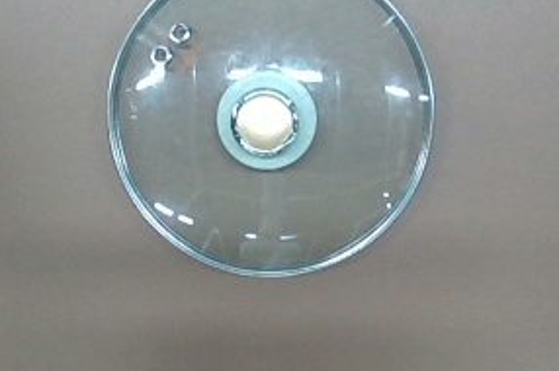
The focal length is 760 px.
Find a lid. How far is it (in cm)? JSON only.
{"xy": [272, 102], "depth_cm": 50.7}
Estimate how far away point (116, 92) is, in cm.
55.8
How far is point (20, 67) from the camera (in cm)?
56.2
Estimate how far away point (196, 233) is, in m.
0.576
